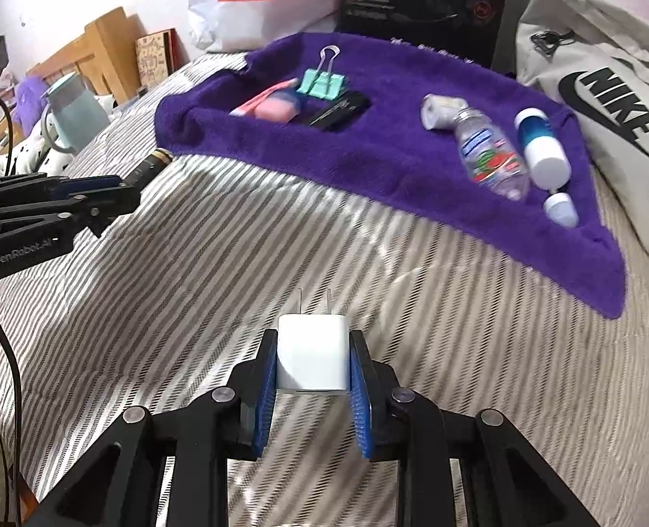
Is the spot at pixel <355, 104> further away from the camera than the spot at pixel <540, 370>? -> Yes
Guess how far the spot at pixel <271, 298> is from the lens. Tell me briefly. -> Around 159 mm.
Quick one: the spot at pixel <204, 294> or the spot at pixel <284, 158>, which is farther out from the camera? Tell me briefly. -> I'd go with the spot at pixel <284, 158>.
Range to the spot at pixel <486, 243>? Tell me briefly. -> 168 mm.
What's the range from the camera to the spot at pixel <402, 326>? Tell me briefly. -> I'd estimate 147 mm.
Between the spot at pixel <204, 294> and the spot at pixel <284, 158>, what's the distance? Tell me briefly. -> Somewhere around 105 mm.
